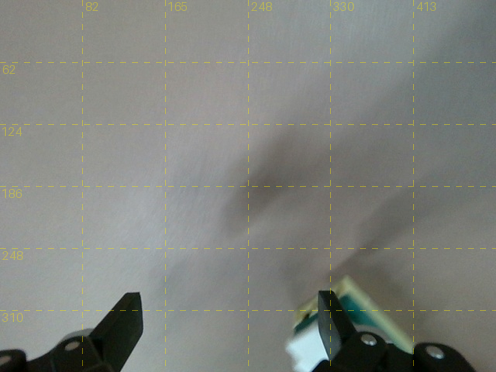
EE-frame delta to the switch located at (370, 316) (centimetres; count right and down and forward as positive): +8.3, +1.8, +1.0
